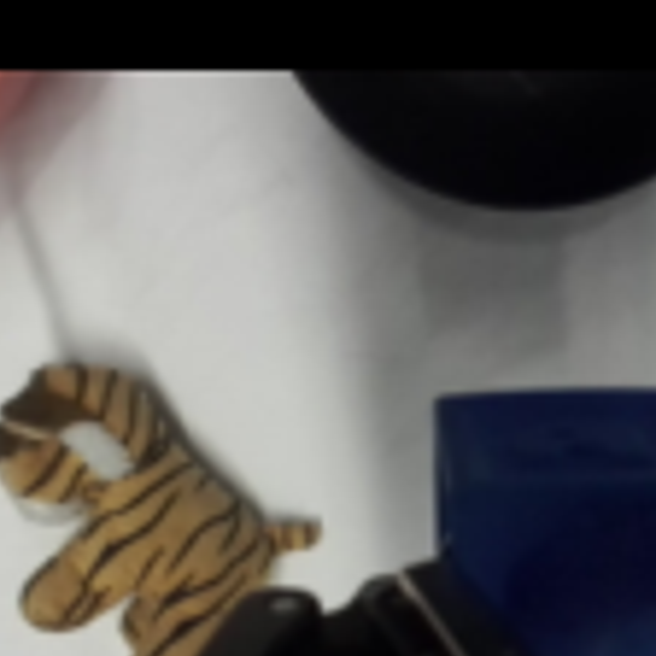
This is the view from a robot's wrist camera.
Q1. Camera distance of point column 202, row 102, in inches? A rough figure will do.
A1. 12 inches

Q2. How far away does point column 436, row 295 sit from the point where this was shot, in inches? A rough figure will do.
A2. 12 inches

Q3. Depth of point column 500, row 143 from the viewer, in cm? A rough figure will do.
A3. 26 centimeters

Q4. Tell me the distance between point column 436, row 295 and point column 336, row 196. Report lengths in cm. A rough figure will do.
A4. 6 centimeters

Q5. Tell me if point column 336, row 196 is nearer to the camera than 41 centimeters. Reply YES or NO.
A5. YES

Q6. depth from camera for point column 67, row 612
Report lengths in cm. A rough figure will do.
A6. 27 centimeters

